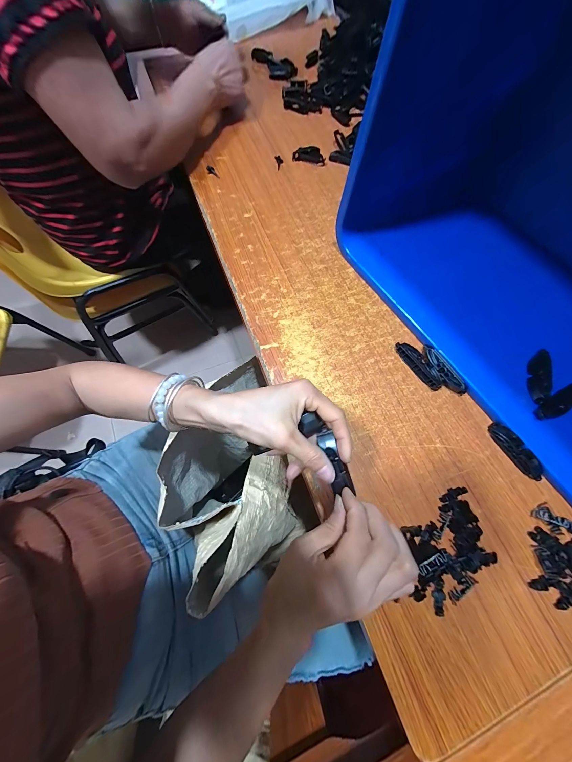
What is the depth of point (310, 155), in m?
0.506
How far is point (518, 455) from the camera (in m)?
0.327
